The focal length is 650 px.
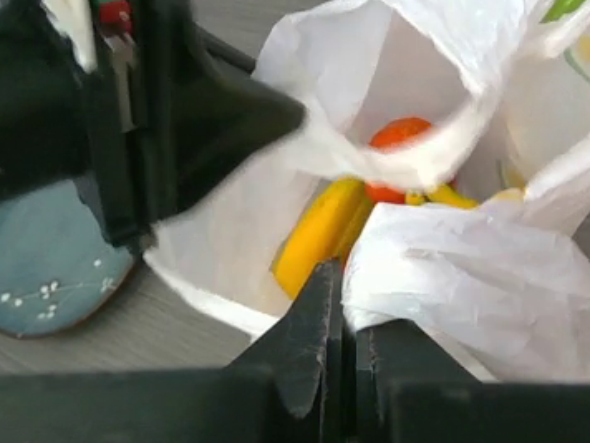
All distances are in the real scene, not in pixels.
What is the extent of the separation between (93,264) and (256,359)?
54.5 centimetres

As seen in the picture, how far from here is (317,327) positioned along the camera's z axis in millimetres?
105

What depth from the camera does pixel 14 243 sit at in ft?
2.169

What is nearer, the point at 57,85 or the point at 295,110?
the point at 57,85

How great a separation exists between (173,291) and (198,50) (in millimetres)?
391

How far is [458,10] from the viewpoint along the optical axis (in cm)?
24.6

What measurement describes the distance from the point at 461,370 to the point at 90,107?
0.137 m

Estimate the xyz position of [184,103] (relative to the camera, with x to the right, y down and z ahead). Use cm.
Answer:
(-3.6, -3.9, 22.1)

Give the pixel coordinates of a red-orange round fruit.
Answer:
(401, 133)

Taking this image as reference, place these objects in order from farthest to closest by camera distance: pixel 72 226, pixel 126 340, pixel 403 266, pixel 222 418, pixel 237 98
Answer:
pixel 72 226
pixel 126 340
pixel 237 98
pixel 403 266
pixel 222 418

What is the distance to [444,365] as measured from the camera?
8.8 centimetres

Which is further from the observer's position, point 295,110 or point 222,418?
point 295,110

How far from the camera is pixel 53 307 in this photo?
1.980 feet

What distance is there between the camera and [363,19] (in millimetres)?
272

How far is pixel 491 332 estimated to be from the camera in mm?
114

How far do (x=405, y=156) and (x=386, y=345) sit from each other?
193mm

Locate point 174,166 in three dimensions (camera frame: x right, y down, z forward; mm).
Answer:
(-41, -19, 231)

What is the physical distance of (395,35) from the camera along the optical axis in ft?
0.897
